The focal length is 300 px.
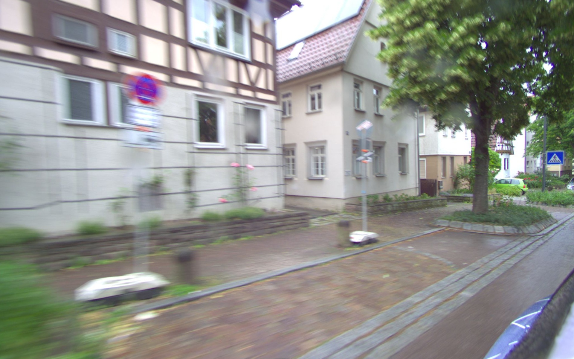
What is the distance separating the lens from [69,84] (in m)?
5.33

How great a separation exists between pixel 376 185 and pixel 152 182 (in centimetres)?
943

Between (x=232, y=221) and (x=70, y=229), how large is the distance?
2.94 metres

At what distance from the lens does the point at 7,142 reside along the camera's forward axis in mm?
4422

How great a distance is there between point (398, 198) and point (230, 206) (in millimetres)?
8340

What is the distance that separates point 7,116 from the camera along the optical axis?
4.61 meters

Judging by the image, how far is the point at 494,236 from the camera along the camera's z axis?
298 inches

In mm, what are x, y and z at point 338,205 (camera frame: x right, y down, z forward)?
(2140, 1099, 11398)

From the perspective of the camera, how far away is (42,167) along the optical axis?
16.2 feet

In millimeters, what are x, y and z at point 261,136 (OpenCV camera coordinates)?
(-639, -1132, 8845)

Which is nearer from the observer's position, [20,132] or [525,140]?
[20,132]

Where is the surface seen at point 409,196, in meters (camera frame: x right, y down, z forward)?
(6.31, 0.98, 14.88)

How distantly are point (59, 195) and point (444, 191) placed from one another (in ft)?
63.3

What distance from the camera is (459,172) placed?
20683 millimetres

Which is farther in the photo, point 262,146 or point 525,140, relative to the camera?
point 525,140

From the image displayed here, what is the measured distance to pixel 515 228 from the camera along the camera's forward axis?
8.02 meters

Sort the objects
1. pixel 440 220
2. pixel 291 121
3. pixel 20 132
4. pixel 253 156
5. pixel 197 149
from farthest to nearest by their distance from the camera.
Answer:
pixel 291 121 → pixel 440 220 → pixel 253 156 → pixel 197 149 → pixel 20 132

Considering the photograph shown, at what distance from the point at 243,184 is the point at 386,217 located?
5154mm

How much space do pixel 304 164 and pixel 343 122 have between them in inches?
98.8

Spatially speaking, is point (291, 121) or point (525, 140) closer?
point (291, 121)

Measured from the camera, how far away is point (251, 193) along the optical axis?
8.20m

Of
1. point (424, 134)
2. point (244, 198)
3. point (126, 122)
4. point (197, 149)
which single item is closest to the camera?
point (126, 122)

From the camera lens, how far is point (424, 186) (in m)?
18.9
